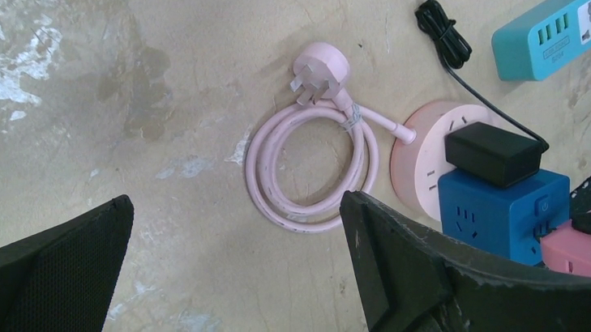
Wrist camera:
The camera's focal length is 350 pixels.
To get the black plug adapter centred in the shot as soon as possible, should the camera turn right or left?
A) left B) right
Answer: B)
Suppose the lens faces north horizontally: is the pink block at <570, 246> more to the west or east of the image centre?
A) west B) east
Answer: B)
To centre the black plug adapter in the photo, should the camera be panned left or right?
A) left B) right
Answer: B)
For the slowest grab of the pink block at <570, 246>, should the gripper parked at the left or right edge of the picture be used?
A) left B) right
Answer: A)
